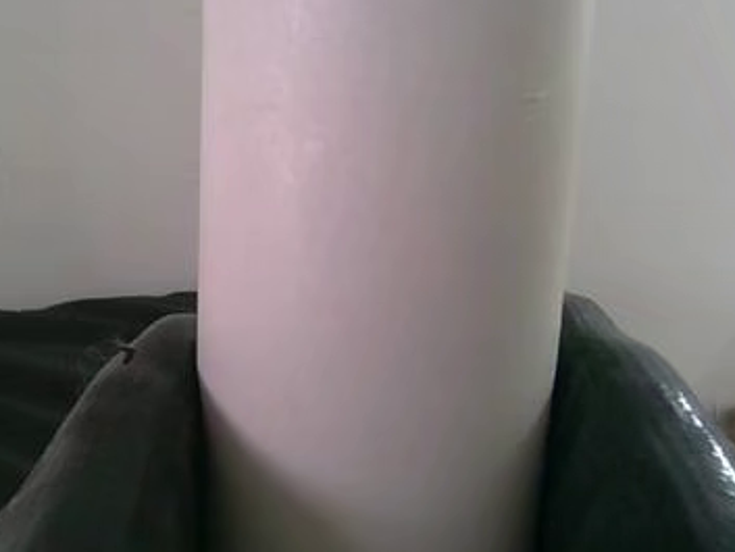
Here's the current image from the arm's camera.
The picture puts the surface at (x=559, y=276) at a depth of 7.6 cm.
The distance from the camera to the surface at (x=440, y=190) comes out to 6.6 cm.
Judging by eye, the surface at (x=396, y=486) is 6.9 cm from the camera.
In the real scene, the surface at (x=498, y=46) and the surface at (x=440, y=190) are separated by 1.2 cm, point to point.
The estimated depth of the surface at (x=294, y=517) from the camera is 7.1 cm.
